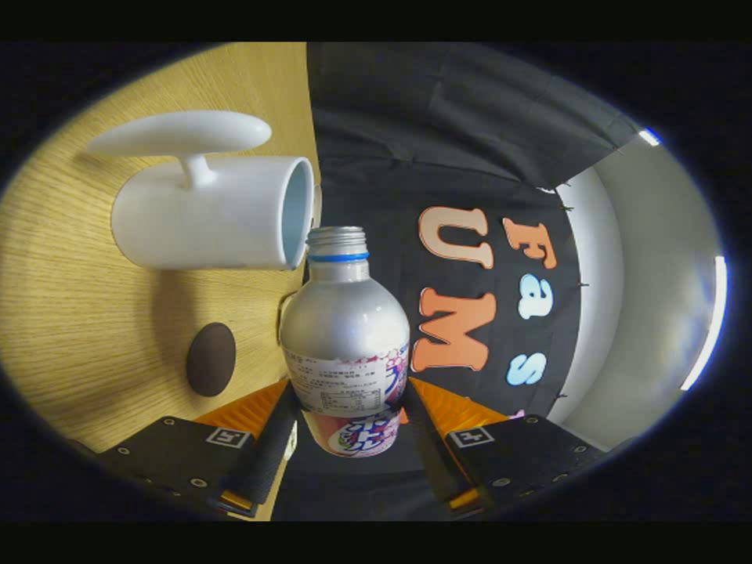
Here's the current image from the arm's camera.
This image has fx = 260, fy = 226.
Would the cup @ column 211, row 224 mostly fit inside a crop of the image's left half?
yes
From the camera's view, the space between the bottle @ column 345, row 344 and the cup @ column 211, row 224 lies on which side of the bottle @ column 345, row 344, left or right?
left
